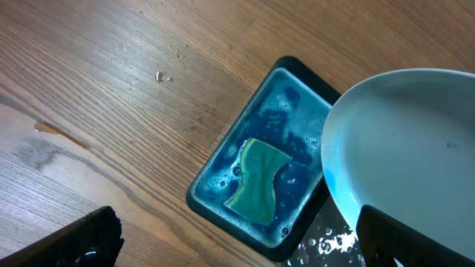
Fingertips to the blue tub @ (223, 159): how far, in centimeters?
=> about 27.9 cm
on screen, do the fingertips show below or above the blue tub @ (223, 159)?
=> below
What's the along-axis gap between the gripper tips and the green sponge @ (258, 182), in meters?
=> about 0.232 m
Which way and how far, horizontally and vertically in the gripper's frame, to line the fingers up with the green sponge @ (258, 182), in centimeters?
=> right 3.2 cm / down 15.9 cm
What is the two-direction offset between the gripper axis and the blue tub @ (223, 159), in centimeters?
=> left 2.3 cm / down 12.8 cm
